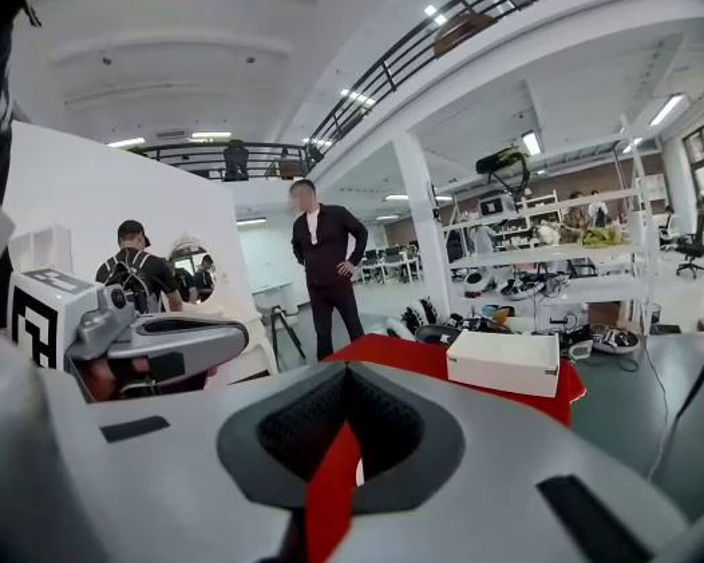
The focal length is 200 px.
For the red table at 388,352 versus the point at 435,249, closer to the camera is the red table at 388,352.
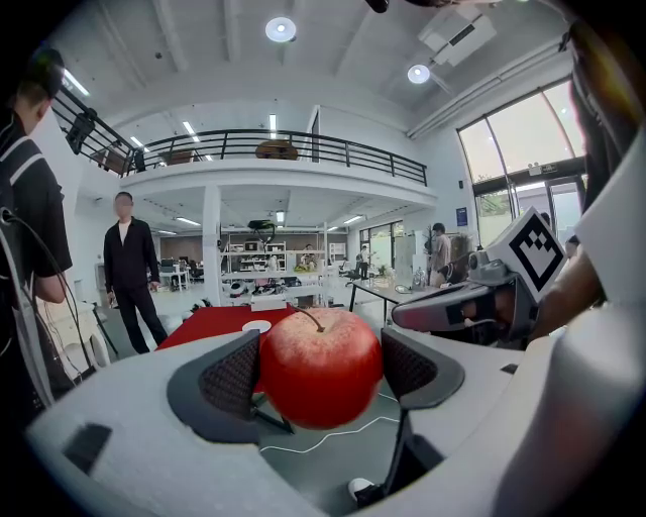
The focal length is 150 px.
For the point at 380,281 versus the point at 339,238, closer to the camera is the point at 380,281.
